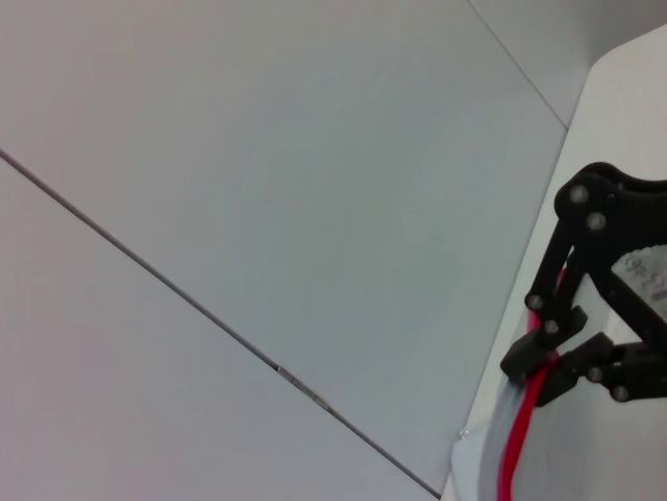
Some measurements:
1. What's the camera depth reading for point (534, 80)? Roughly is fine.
630 mm.
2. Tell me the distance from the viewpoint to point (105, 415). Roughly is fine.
333 mm.
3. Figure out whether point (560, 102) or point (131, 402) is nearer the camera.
Point (131, 402).
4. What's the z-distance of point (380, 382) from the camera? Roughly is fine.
447 mm.
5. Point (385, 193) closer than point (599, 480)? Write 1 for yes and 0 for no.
0
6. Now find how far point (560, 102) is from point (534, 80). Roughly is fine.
45 mm.
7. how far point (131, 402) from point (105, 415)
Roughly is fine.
15 mm.
